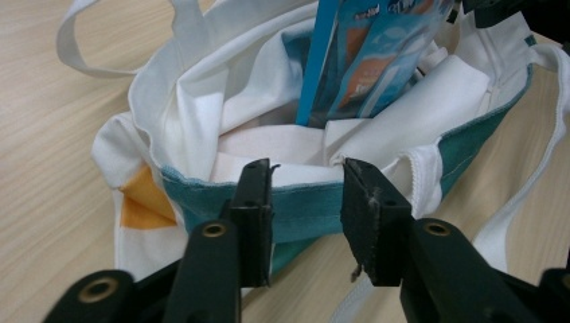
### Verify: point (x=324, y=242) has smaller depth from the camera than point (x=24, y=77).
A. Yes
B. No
A

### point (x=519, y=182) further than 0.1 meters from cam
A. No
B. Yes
B

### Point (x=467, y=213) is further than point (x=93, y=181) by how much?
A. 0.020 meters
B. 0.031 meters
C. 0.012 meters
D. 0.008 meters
B

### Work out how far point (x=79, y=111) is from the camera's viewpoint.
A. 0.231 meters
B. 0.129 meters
A

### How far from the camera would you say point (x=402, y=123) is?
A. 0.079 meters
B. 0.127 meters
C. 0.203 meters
C

